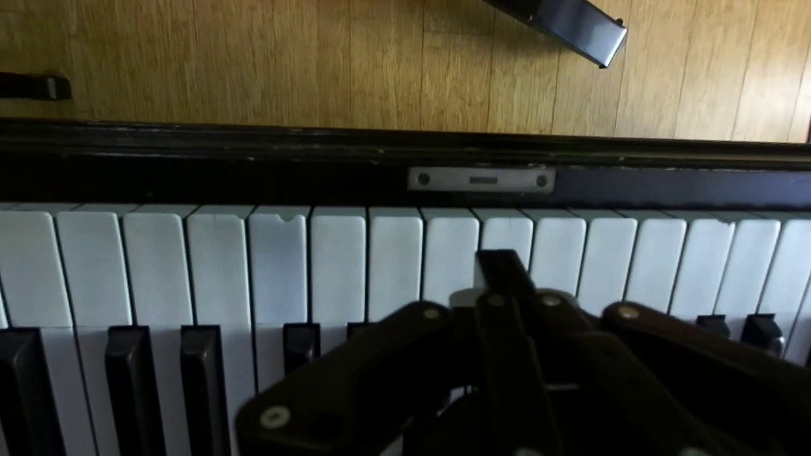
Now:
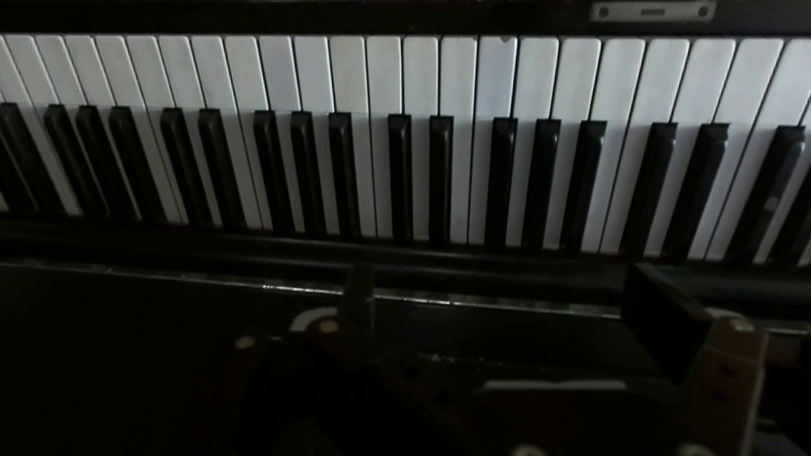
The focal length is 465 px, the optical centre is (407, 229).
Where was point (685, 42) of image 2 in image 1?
[528, 219]
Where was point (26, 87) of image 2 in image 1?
out of view
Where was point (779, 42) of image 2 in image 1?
[631, 219]
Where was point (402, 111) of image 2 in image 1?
[132, 321]
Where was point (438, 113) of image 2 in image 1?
[195, 321]
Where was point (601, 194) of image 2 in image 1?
hidden
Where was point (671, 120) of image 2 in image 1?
hidden
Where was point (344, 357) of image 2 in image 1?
on the gripper
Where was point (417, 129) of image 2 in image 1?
[162, 348]
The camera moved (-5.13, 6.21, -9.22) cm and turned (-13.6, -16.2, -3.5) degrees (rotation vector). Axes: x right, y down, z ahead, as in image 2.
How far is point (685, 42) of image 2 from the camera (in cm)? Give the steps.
Same point in image 1: (528, 219)
Lens distortion: small
Corrected for the turn = (528, 219) rotated by (13.6, 16.2, 3.5) degrees = (696, 110)
Disparity in y = 110 − 42 = 68 px
Pixels from centre = 110 − 229 = -119 px
Depth = (focal length × move down − pixels from centre × move ahead) ÷ disparity = (465 × 6.21 − (-119) × (-9.22)) ÷ 68 = (2887.65 − 1097.18) ÷ 68 = 1790.47 ÷ 68 = 26.3 cm
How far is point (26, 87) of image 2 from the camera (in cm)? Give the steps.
Same point in image 1: out of view, so can't triangulate
Estimated depth ≈ 34.6 cm
